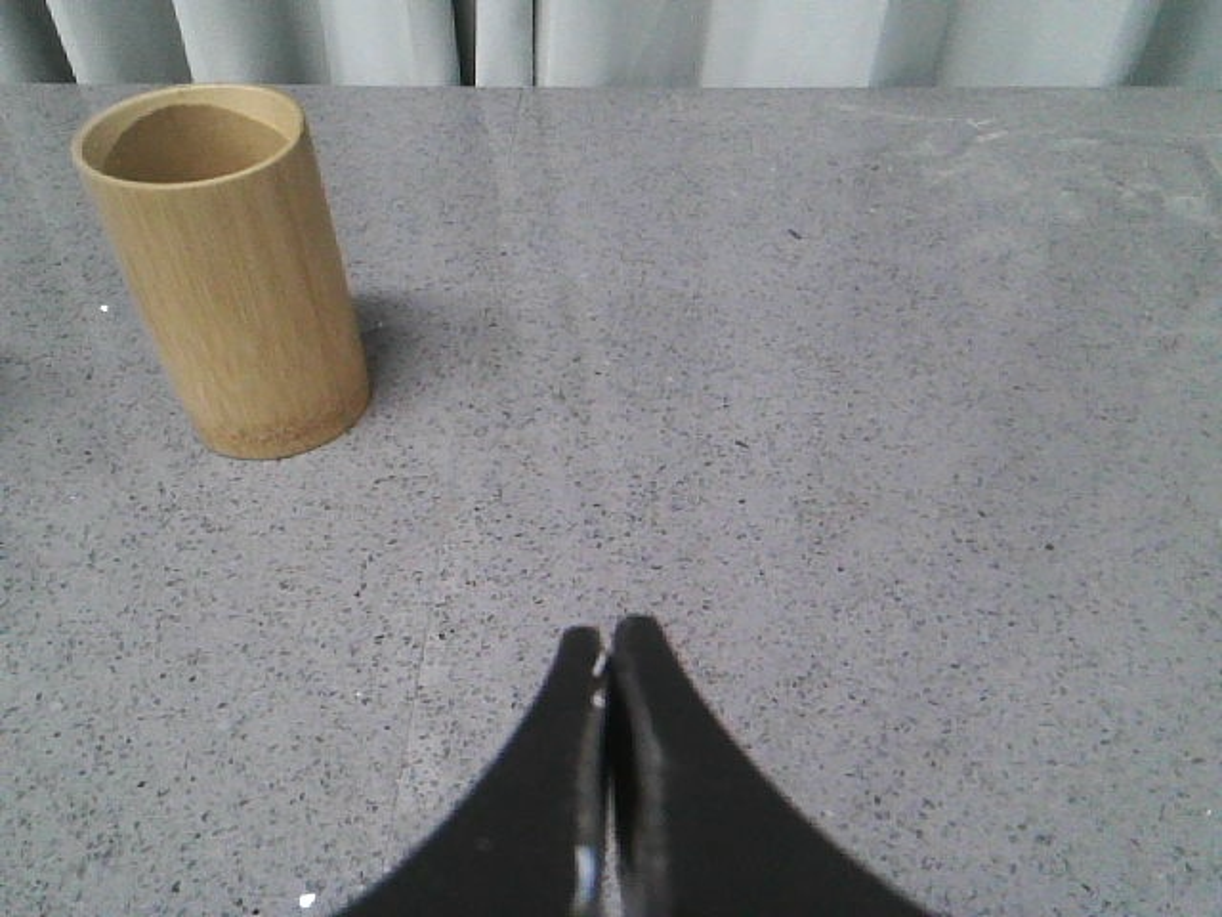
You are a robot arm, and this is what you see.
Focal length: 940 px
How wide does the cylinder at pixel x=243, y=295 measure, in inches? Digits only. 3.0
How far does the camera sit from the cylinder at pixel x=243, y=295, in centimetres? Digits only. 34.0
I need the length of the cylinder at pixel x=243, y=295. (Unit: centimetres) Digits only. 14.8
